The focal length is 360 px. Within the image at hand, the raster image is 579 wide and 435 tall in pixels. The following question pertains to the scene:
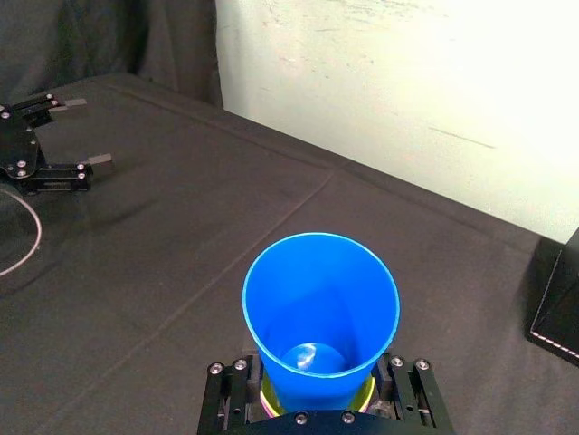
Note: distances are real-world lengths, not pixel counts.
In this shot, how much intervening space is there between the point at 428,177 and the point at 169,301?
0.600 meters

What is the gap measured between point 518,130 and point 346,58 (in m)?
0.348

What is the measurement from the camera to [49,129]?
57.6 cm

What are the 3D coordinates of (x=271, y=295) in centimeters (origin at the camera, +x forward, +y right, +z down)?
(17.3, -1.0, 3.5)

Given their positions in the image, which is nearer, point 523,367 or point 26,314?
point 523,367

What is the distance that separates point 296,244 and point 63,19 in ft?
2.493

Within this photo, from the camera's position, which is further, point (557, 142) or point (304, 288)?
point (557, 142)

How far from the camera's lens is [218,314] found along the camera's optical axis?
32.2cm

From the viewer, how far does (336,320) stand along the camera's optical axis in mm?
184

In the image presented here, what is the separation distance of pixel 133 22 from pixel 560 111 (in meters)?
0.793

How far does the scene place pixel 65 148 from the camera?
531mm

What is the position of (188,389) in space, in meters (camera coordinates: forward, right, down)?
(0.273, -0.080, 0.128)

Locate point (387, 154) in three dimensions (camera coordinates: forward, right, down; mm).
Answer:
(780, 207, -150)

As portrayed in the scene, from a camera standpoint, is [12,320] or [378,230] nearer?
[12,320]

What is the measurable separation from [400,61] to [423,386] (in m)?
0.643

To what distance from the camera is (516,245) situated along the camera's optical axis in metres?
0.389

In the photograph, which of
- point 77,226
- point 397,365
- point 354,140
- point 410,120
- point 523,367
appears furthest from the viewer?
point 354,140

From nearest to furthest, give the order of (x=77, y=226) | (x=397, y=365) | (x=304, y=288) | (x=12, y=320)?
(x=397, y=365) → (x=304, y=288) → (x=12, y=320) → (x=77, y=226)

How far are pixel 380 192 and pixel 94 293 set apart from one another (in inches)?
13.42

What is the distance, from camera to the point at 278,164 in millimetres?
503

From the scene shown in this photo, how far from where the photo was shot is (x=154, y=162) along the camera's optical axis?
0.505 meters

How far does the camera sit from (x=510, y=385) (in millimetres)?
276

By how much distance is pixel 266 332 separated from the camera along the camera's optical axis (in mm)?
177
